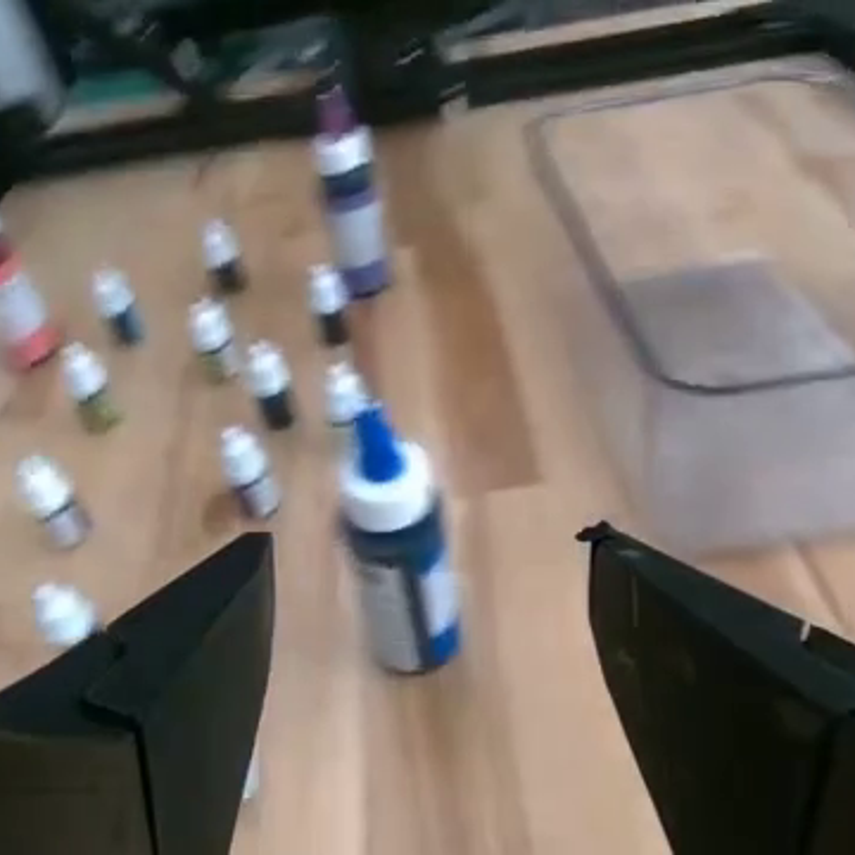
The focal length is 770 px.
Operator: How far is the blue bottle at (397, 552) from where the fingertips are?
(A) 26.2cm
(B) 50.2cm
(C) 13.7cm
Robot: C
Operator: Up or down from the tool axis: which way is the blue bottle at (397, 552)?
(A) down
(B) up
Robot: A
